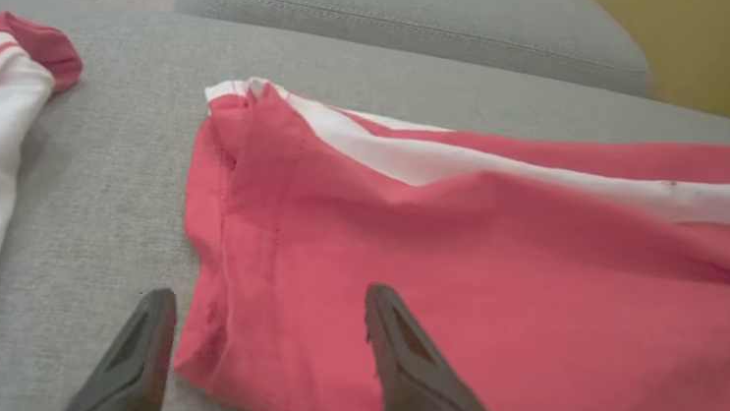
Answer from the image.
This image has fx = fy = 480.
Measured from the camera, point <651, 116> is 14.9 in away.
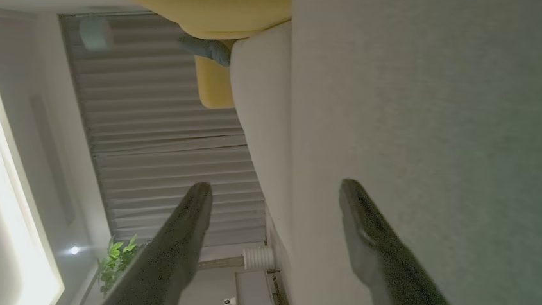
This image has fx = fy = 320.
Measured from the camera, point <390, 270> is 2.8 in away.
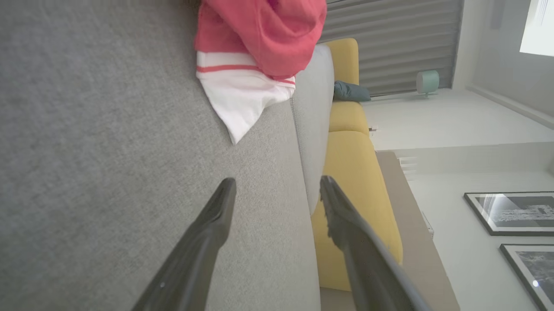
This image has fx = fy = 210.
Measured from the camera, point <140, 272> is 4.3 in away.
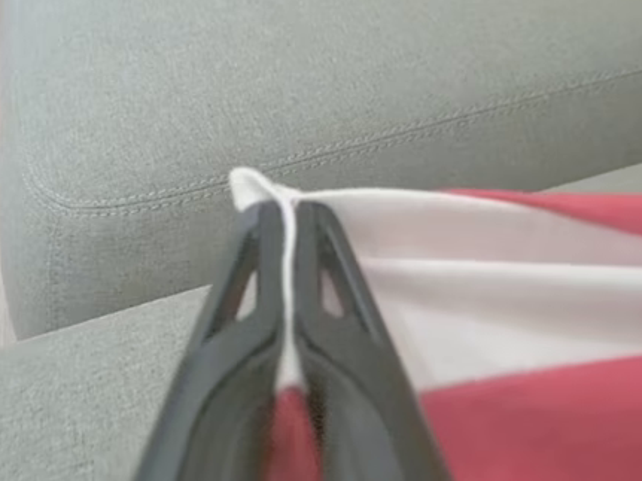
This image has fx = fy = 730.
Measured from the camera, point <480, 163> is 19.3 in away.
